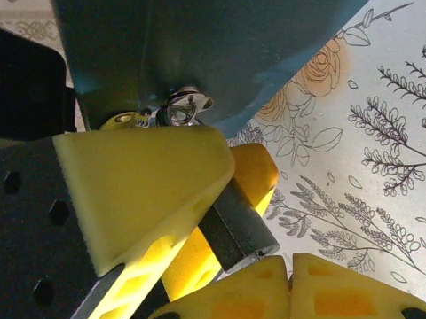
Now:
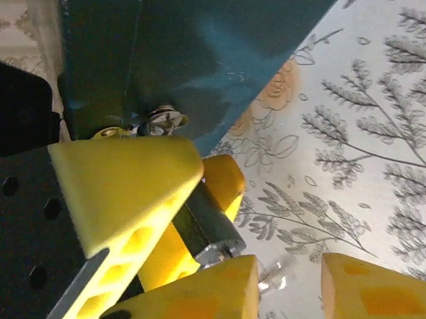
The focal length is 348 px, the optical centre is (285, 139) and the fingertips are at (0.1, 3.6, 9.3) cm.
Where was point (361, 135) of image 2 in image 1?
out of view
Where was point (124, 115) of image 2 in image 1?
[141, 97]
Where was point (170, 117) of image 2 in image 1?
[194, 100]
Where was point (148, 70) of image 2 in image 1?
[169, 45]
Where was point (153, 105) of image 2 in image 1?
[175, 85]
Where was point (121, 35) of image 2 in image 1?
[133, 2]
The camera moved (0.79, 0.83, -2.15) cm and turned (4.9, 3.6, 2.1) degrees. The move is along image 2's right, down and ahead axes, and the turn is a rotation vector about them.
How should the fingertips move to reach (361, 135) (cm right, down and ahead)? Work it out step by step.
Same point in image 1: out of view, so can't triangulate
Estimated depth ~ 12.7 cm
Right of the camera = (x - centre x) * depth / focal length = (361 - 285) * 12.7 / 348 = 2.8 cm
Down from the camera = (y - centre y) * depth / focal length = (135 - 139) * 12.7 / 348 = -0.1 cm
From the fingertips = (right, down, depth) - fingertips = (2.8, -0.1, 12.7) - (0.1, 3.6, 9.3) = (2.7, -3.7, 3.4) cm
Between the fingers? no
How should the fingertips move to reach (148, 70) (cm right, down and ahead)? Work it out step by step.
Same point in image 1: (169, 45)
Lens distortion: small
Corrected for the turn = (169, 45) rotated by (-4.9, -3.6, -2.1) degrees = (144, 79)
Shift in y = 79 - 70 = 9 px, too small to triangulate
Estimated depth ~ 10.2 cm
Right of the camera = (x - centre x) * depth / focal length = (148 - 285) * 10.2 / 348 = -4.0 cm
Down from the camera = (y - centre y) * depth / focal length = (70 - 139) * 10.2 / 348 = -2.0 cm
From the fingertips = (right, down, depth) - fingertips = (-4.0, -2.0, 10.2) - (0.1, 3.6, 9.3) = (-4.1, -5.6, 0.9) cm
Between the fingers? no
